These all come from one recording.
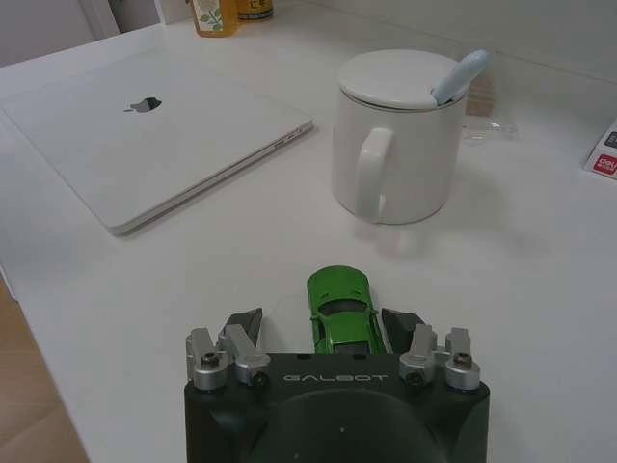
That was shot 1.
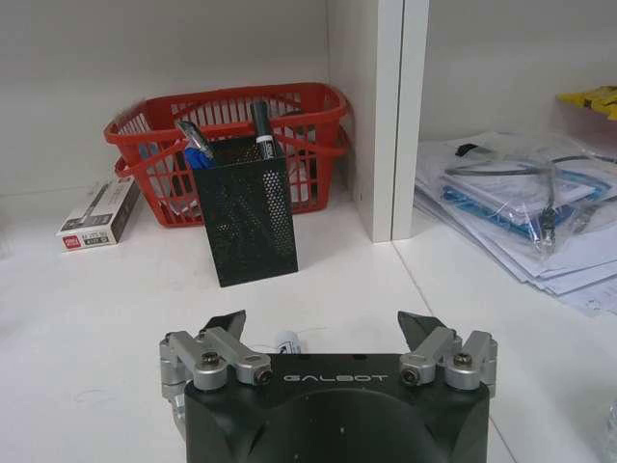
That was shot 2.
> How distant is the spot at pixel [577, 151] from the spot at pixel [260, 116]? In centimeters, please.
About 38.5 centimeters.
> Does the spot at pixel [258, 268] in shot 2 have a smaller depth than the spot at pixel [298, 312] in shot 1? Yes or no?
No.
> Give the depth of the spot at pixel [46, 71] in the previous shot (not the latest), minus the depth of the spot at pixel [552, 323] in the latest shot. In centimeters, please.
23.9 centimeters.
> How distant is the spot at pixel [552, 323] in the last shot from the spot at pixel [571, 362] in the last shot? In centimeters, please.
About 3.4 centimeters.
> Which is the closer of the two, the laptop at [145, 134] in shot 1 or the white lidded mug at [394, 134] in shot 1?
The white lidded mug.
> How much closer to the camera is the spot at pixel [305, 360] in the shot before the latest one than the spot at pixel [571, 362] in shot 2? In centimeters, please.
10.2 centimeters.
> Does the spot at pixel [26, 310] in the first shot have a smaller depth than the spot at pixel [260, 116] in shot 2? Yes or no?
Yes.
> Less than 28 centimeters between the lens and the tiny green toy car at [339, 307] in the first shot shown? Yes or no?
Yes.
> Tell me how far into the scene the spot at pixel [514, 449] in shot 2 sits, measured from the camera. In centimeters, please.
About 20.0 centimeters.
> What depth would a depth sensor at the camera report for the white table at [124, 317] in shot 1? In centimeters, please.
About 23.2 centimeters.
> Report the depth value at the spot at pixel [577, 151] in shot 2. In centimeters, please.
About 44.7 centimeters.
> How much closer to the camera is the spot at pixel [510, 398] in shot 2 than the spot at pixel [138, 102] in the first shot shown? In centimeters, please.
18.5 centimeters.
